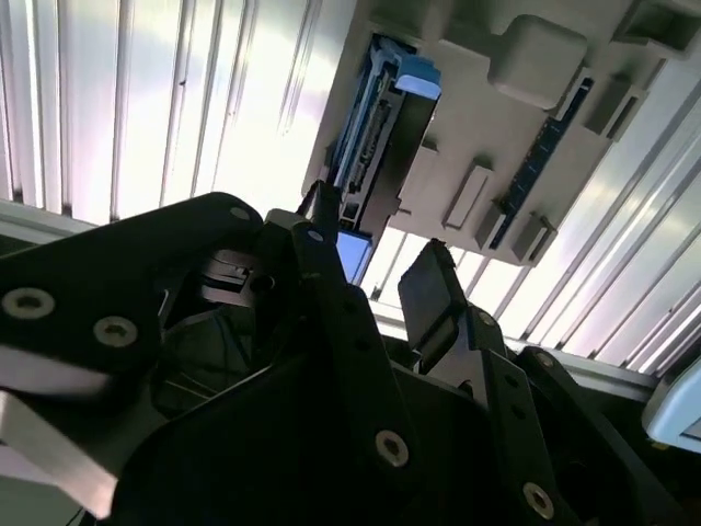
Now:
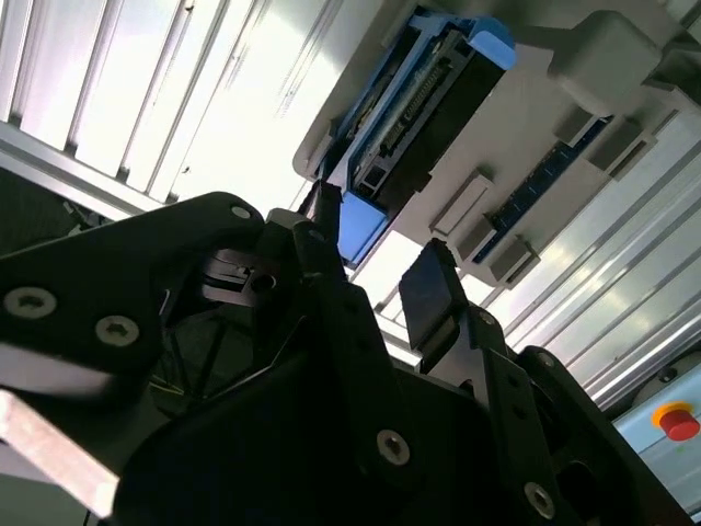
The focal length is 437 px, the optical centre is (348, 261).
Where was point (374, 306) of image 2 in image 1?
hidden
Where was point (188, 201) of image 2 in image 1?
on the gripper
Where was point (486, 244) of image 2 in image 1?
[499, 229]
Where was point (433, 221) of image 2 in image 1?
[444, 217]
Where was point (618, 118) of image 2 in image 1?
[601, 81]
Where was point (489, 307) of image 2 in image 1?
[521, 285]
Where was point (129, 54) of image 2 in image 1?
[143, 133]
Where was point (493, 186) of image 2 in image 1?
[493, 173]
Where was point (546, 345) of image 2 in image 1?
[589, 311]
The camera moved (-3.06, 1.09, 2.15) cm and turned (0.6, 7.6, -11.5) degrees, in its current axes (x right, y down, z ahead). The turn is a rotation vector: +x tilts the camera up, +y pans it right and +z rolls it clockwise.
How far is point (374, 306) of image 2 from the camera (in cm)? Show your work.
Match in image 1: hidden, so can't triangulate
Depth by eye ≈ 39.6 cm
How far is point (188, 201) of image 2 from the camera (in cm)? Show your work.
Match in image 1: it moves with the camera, so can't triangulate
Depth by eye ≈ 10.1 cm
